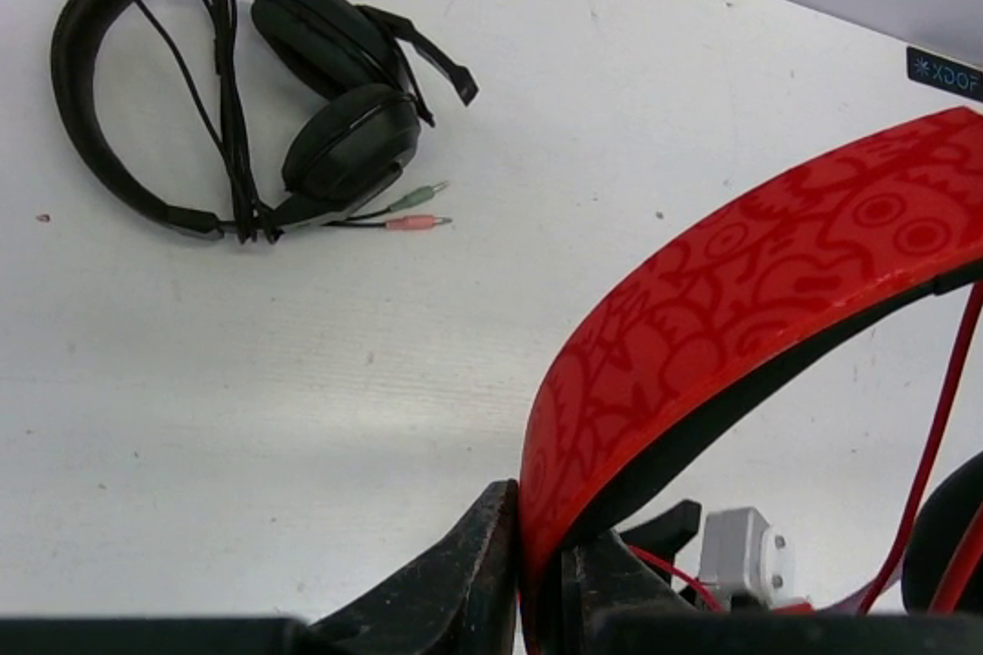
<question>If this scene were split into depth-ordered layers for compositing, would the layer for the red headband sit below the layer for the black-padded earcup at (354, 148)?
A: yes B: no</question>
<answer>B</answer>
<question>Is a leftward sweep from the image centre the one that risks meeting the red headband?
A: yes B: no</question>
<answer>B</answer>
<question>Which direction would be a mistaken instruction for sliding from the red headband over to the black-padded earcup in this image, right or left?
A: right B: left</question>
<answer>A</answer>
